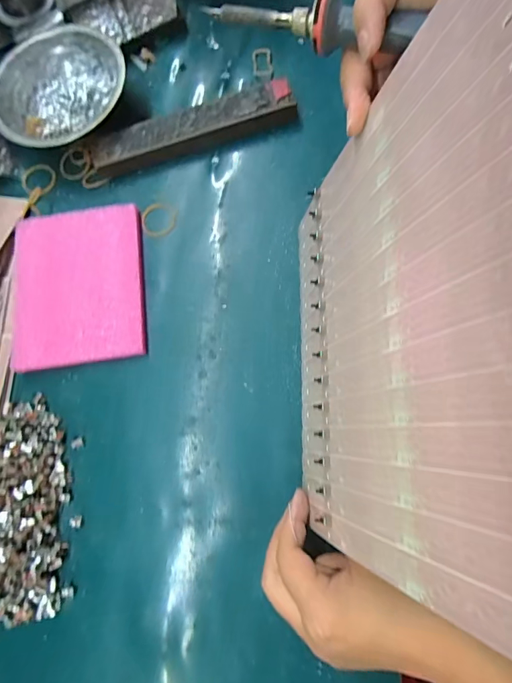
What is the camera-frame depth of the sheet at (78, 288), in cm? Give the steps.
Edge pixels: (78, 210), (78, 364)
True size across the view ~ 13.5 cm
Size in pixels = 364 - 210 = 154 px
Focal length ~ 400 px
Distance = focal length * true size / size in pixels = 400 * 13.5 / 154 = 35.1 cm
